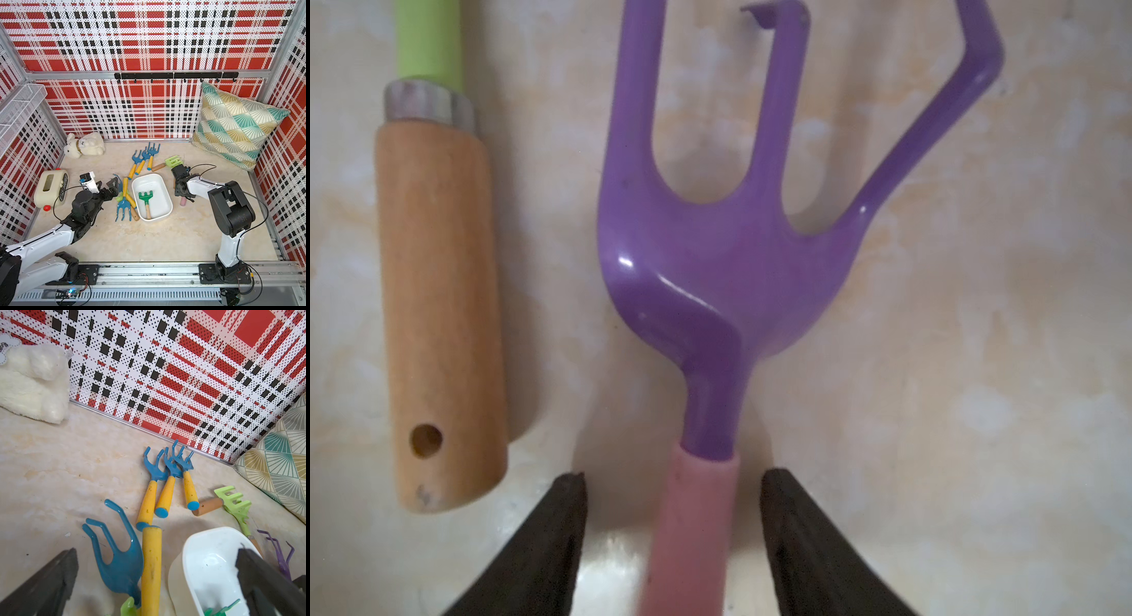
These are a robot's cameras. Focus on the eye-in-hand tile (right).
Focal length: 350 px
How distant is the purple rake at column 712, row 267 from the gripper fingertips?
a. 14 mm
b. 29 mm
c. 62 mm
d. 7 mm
c. 62 mm
